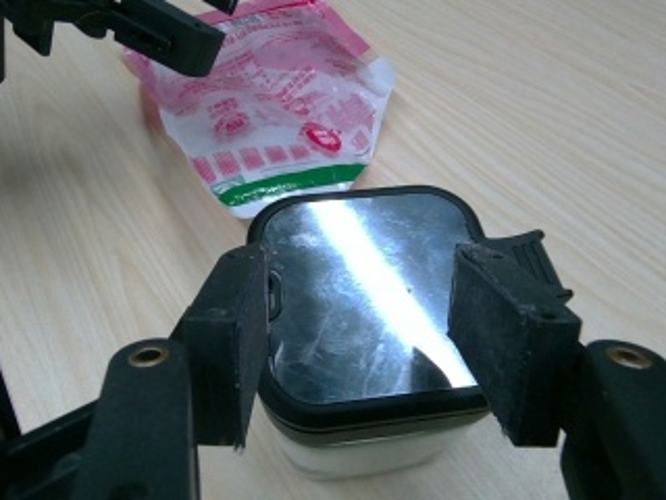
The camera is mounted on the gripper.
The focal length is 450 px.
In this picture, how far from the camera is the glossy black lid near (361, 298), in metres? 0.133 m
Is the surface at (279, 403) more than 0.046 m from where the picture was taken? Yes
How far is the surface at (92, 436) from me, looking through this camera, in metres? 0.053 m
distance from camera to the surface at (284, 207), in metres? 0.151 m
